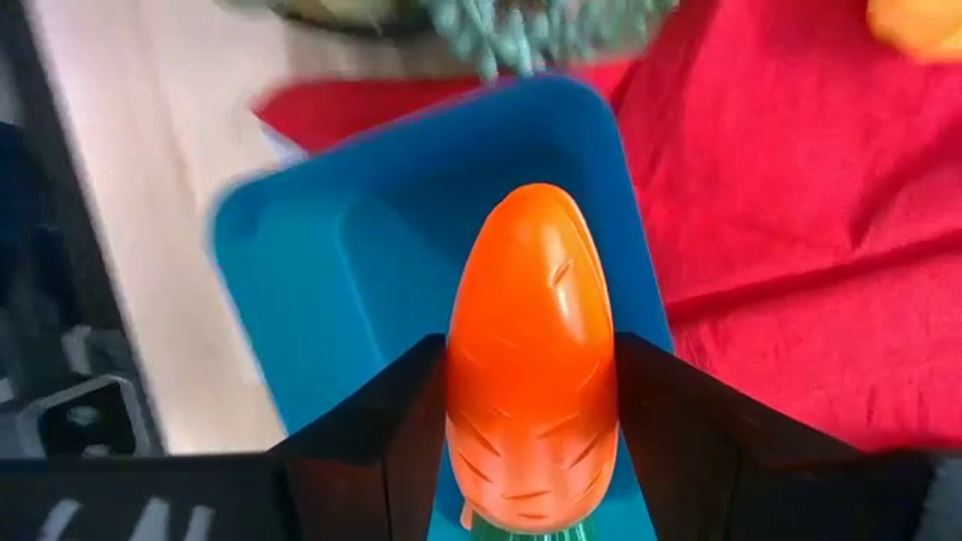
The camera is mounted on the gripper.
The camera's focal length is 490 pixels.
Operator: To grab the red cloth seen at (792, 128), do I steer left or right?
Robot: right
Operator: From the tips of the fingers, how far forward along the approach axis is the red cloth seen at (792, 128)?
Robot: 97 mm
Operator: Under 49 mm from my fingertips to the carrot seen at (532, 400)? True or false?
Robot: true
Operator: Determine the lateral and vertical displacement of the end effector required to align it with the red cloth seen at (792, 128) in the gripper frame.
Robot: right 105 mm and up 42 mm
